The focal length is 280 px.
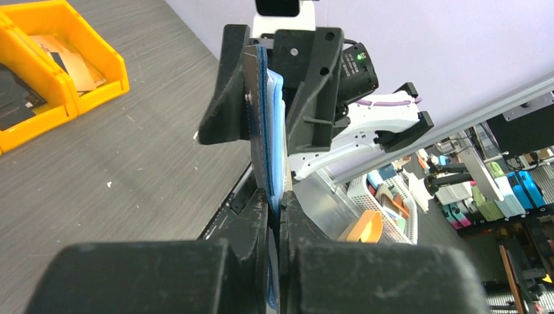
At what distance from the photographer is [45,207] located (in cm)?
42.3

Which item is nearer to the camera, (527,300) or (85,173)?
(85,173)

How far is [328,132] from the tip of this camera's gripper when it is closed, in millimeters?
105

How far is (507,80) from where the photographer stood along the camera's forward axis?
0.67 metres

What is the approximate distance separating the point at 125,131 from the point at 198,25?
446 mm

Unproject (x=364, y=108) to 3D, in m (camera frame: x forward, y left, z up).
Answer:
(0.435, -0.135, 0.077)

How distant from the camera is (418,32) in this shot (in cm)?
67.0

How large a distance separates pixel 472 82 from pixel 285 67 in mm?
670

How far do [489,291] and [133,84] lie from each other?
3.65 metres

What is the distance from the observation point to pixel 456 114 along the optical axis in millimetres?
749

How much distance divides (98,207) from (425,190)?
1.43 metres

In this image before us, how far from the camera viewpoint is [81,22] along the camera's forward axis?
20.07 inches

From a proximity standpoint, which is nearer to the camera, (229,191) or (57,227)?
(57,227)

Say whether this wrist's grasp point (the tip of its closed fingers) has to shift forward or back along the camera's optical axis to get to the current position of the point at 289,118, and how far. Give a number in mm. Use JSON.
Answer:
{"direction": "forward", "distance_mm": 33}

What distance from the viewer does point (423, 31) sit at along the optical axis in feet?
2.18

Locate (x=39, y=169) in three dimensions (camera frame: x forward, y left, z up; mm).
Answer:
(437, 372, -17)

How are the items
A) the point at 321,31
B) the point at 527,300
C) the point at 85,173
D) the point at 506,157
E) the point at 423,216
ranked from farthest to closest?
the point at 423,216
the point at 527,300
the point at 506,157
the point at 85,173
the point at 321,31

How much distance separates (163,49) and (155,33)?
0.05m

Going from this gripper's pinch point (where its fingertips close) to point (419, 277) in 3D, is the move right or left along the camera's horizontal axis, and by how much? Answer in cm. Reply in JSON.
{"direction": "right", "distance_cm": 1.8}

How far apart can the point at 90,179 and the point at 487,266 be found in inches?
221.67

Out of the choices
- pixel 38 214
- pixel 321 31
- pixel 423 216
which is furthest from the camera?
pixel 423 216

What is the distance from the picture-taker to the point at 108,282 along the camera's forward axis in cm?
3.1

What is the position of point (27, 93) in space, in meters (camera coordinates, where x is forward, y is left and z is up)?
(0.455, 0.406, 0.107)

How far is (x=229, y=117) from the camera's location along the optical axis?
209 millimetres

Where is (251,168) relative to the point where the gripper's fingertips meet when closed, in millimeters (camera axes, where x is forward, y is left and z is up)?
(613, 67, -8)

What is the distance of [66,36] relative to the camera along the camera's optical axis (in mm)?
534
